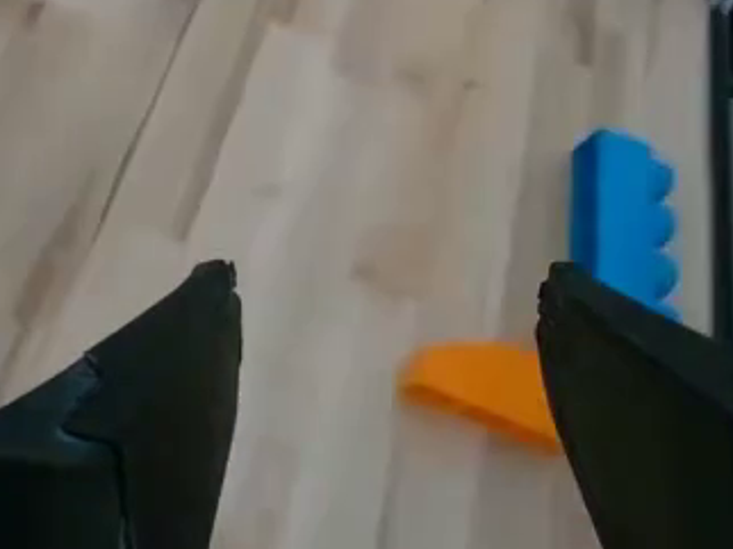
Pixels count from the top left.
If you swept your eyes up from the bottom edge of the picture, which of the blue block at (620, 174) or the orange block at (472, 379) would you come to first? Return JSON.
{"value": "the orange block"}
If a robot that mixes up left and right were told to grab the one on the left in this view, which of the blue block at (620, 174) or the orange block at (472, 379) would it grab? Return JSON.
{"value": "the blue block"}
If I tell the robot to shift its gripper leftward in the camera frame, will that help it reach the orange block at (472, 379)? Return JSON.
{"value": "no"}
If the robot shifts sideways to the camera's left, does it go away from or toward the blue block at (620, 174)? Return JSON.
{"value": "away from"}
